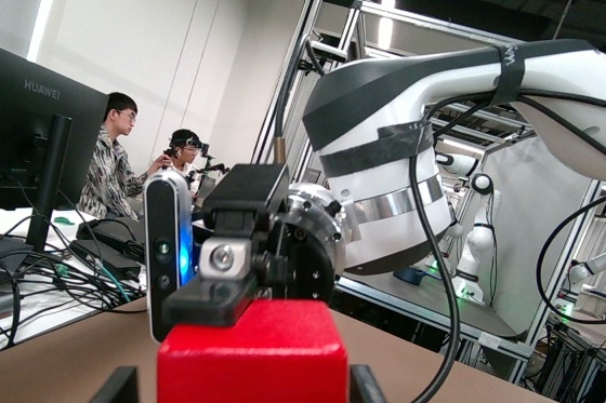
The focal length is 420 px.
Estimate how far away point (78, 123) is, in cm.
104.9
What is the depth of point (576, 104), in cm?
35.5
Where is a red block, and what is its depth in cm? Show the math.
Location: (252, 393)
Edge pixels: (158, 387), (346, 387)
Apparent size = 346 - 158 = 188 px
Actual size ~ 5.4 cm
Depth = focal length * actual size / apparent size = 420 * 5.4 / 188 = 12.1 cm
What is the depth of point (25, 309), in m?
0.726
